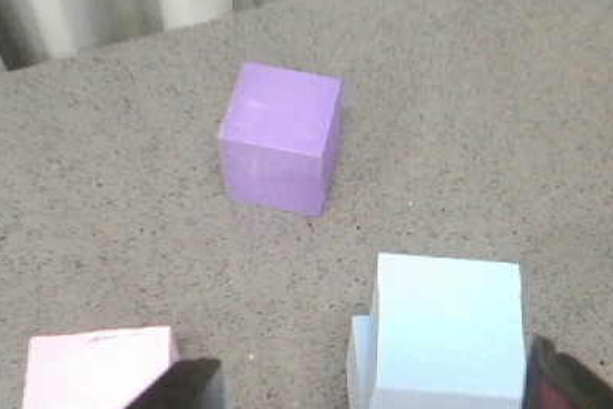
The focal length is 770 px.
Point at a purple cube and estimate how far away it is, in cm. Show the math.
Pixel: (280, 134)
Edges: (267, 205), (292, 70)
Span in pixels = √((292 - 267)² + (205 - 70)²) = 137 px
True span ≈ 8.1 cm
Depth = focal length × true span / span in pixels = 770 × 8.1 / 137 = 45.5 cm
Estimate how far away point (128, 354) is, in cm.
34.9
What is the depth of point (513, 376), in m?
0.291
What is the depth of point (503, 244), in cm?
46.9
